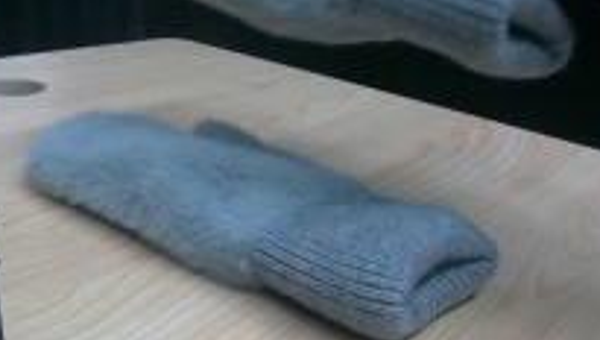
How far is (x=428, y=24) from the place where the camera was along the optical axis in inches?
9.12

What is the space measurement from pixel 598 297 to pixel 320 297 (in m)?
0.13

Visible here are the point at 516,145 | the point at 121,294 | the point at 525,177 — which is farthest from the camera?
the point at 516,145

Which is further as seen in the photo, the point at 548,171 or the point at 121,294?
the point at 548,171

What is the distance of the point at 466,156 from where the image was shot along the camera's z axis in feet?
1.41

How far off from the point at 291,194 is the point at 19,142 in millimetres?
195

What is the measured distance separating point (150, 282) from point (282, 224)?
5.7 cm

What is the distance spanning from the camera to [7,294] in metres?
0.22

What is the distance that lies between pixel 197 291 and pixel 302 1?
0.398ft

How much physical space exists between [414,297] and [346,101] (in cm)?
31.5

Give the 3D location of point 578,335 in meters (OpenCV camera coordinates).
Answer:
(0.105, 0.063, 0.244)

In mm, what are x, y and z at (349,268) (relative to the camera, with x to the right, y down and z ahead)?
(17, 34, 218)

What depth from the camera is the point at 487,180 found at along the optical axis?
0.39 metres

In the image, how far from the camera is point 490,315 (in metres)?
0.25

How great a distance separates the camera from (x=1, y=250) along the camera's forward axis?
0.25 m

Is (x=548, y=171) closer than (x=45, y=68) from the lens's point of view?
Yes

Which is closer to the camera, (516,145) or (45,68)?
(516,145)

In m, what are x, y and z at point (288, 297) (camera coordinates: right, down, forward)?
(-0.005, 0.050, 0.246)

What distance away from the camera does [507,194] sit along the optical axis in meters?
0.37

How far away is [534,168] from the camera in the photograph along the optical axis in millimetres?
423

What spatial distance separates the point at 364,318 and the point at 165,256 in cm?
9.4

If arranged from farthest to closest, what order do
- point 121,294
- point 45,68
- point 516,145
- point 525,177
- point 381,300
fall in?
point 45,68, point 516,145, point 525,177, point 121,294, point 381,300

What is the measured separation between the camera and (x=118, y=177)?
0.27m
